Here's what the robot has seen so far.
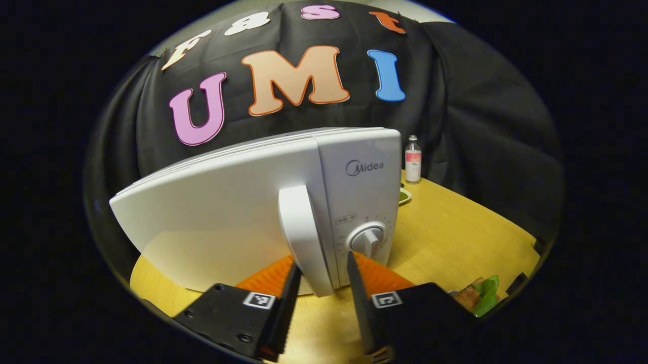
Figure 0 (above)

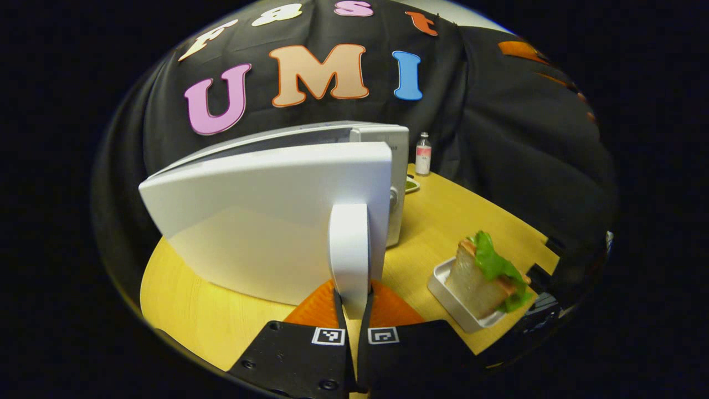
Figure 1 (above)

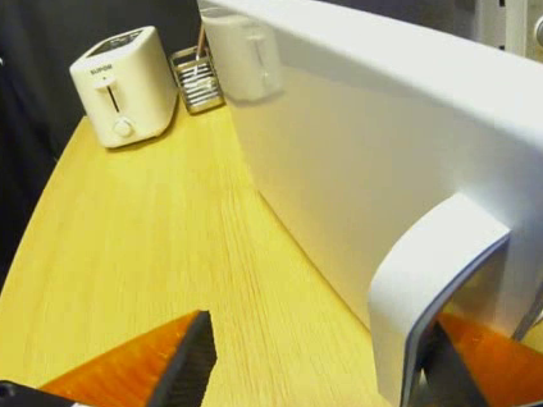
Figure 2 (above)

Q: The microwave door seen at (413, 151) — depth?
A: 12.1 centimetres
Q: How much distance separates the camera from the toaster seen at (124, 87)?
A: 52.6 centimetres
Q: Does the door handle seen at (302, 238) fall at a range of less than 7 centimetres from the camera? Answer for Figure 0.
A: nope
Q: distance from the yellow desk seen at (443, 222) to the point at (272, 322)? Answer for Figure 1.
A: 40.6 centimetres
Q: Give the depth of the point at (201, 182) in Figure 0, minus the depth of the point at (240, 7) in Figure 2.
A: -10.5 centimetres
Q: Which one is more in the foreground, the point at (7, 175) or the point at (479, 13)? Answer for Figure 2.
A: the point at (479, 13)
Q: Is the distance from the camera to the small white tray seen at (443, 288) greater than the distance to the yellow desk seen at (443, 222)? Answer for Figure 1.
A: nope
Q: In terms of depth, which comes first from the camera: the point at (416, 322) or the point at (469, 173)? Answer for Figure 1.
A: the point at (416, 322)
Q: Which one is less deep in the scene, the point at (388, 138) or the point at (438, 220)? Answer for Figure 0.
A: the point at (388, 138)
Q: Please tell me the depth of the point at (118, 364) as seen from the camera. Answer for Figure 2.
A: 11.1 centimetres
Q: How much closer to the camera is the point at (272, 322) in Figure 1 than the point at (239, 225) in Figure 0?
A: 5.6 centimetres
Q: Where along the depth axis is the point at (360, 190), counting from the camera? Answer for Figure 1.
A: 10.4 centimetres
